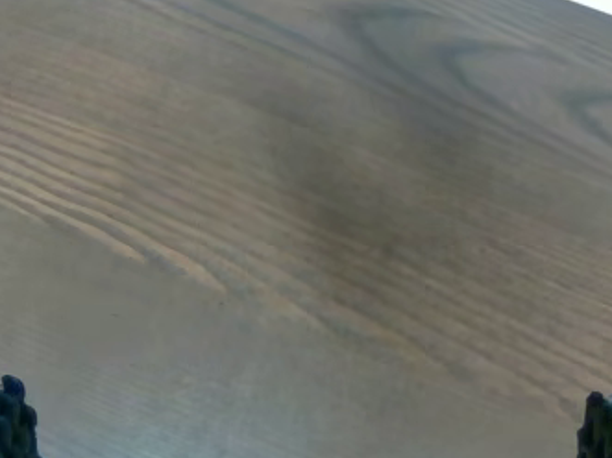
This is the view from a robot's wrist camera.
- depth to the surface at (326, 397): 40.0 centimeters
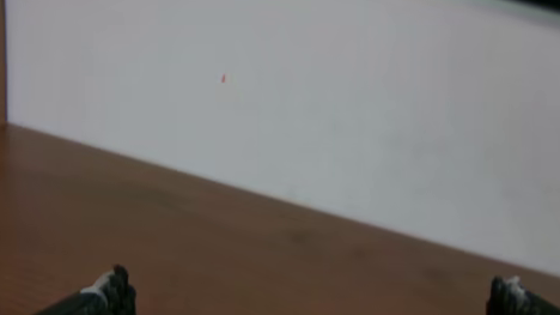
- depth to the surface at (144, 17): 61.2 centimeters
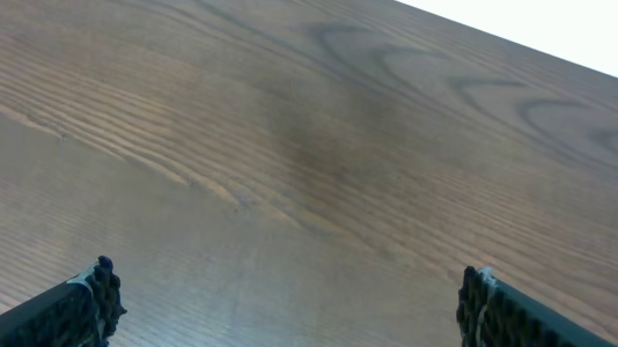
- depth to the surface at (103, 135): 42.0 centimeters
